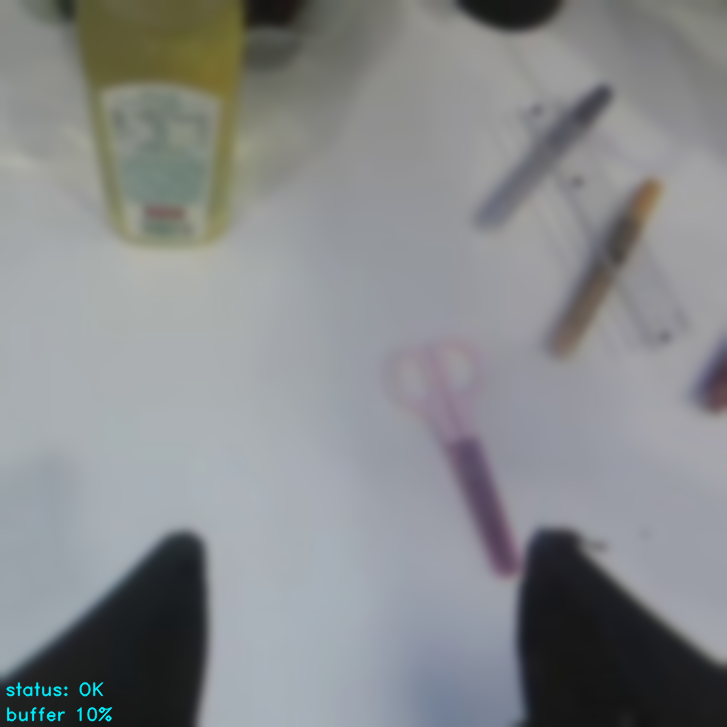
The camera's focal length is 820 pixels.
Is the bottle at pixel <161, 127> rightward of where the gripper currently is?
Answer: No.
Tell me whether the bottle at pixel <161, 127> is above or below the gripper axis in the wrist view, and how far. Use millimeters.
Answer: 47 mm up.
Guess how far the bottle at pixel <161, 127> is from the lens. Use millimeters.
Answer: 324 mm.
